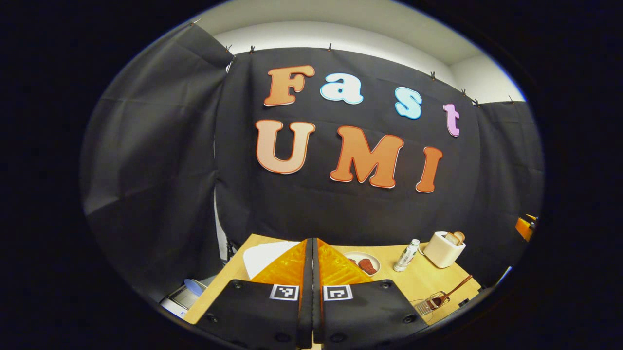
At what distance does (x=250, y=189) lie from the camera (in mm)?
859

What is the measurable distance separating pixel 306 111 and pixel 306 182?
411 millimetres

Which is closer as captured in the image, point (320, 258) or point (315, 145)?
point (320, 258)

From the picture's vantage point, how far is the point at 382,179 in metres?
0.748

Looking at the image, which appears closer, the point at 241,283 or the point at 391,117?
the point at 241,283

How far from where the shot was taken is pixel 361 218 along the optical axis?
2.588ft

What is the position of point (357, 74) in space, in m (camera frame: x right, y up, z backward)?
(0.258, 0.655, -0.677)

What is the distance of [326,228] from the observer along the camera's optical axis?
81.8 cm

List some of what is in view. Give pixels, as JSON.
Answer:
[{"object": "spoon", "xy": [455, 289]}, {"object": "tabletop", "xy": [428, 284]}, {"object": "cooker", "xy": [265, 257]}]

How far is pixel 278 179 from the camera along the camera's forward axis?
31.71 inches

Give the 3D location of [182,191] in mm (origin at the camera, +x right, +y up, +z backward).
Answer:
(-629, -83, -563)

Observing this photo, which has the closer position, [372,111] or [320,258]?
[320,258]

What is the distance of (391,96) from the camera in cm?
68.0

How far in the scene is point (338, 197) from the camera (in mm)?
782

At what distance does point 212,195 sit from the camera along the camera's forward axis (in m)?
0.803

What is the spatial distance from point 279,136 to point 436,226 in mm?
1198

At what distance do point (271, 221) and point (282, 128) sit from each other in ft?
1.966

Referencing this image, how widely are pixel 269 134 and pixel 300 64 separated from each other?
0.525 metres
